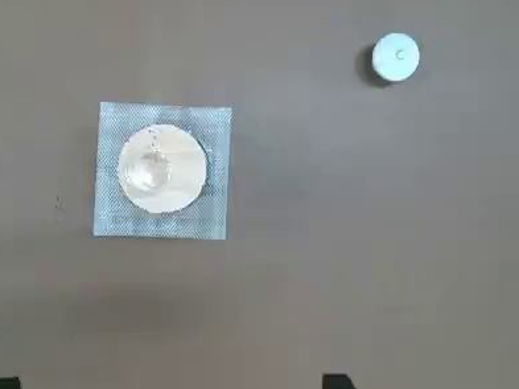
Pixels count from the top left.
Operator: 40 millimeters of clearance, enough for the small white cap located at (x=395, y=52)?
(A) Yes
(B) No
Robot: (B) No
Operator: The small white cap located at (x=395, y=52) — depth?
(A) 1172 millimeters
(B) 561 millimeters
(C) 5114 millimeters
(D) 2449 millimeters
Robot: (B) 561 millimeters
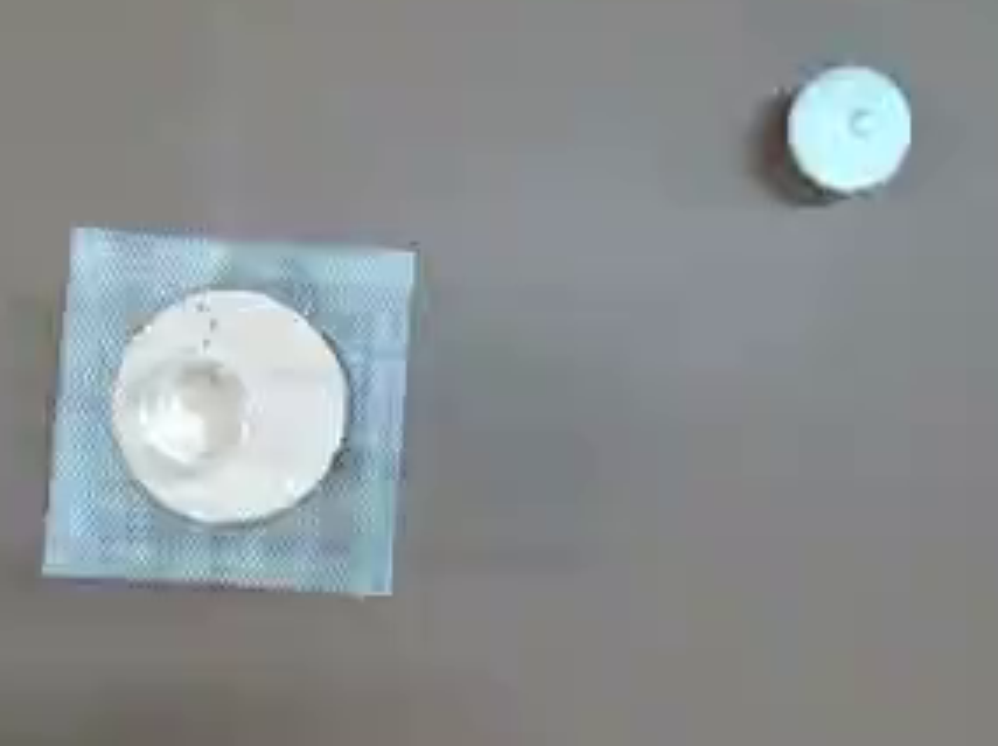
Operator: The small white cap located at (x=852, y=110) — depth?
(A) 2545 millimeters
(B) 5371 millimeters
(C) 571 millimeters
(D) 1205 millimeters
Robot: (C) 571 millimeters
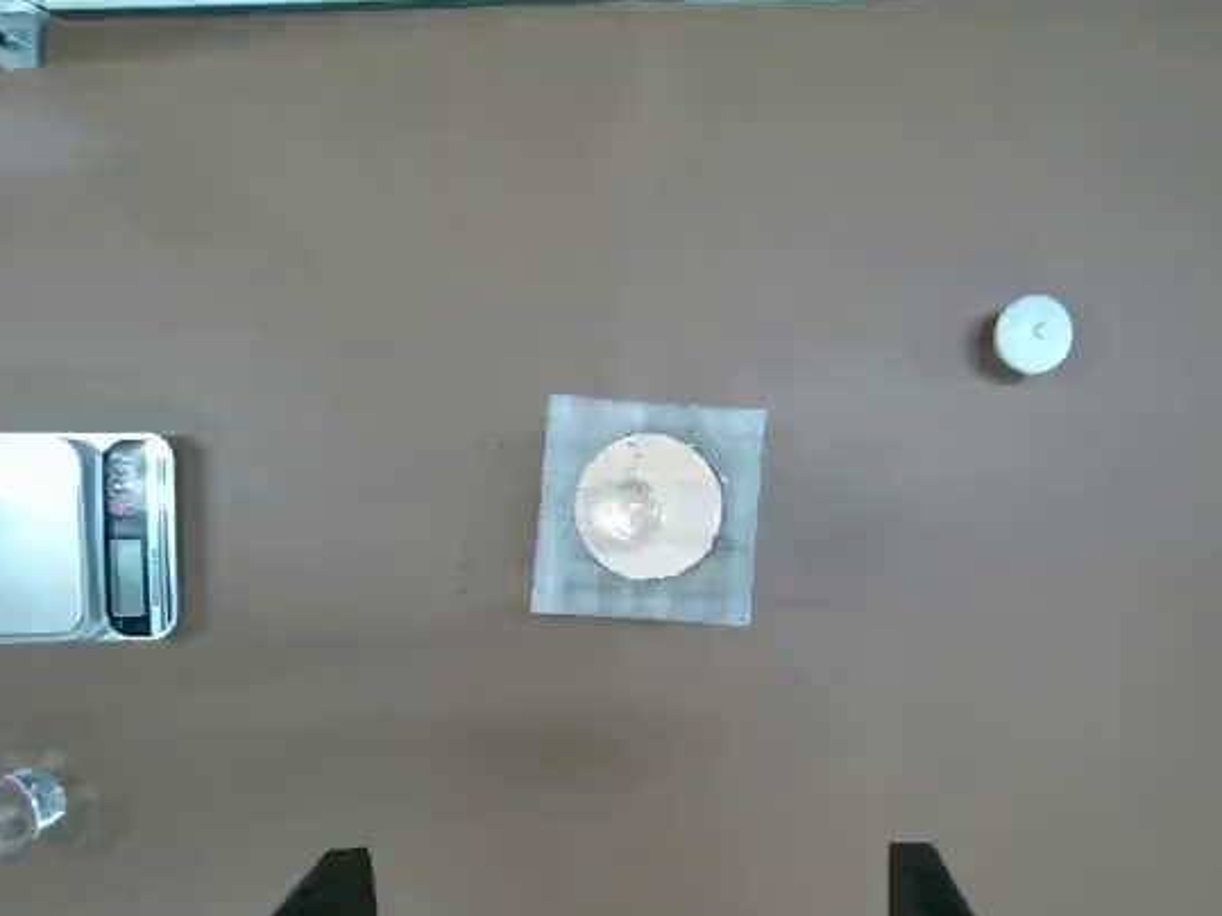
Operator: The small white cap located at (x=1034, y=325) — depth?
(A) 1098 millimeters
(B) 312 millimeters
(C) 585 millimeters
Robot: (C) 585 millimeters
